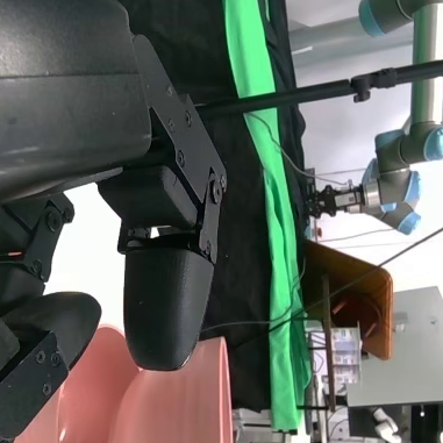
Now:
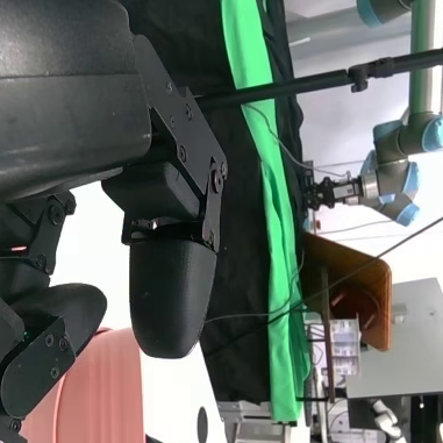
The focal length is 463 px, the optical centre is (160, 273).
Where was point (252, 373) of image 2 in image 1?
[253, 381]
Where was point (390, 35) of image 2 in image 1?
[392, 45]
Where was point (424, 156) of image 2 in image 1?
[426, 165]
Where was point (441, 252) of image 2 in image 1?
[442, 261]
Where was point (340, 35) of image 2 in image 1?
[342, 44]
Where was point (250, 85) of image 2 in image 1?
[253, 94]
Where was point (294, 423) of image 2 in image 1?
[295, 432]
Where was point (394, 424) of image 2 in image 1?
[395, 433]
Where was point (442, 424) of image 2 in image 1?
out of view
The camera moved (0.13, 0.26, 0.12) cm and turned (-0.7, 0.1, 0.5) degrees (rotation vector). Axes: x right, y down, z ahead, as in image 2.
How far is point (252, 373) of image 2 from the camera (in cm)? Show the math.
In image 1: (253, 381)
Lens distortion: small
Corrected for the turn = (253, 381) rotated by (0.7, -0.1, -0.5) degrees = (253, 374)
Shift in x = 253 - 252 = 1 px, too small to triangulate
Depth ~ 107.1 cm
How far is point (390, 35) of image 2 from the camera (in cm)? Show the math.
In image 1: (392, 45)
Lens distortion: small
Corrected for the turn = (392, 45) rotated by (0.7, -0.1, -0.5) degrees = (390, 36)
Shift in y = 36 - 35 = 1 px, too small to triangulate
Depth ~ 169.3 cm
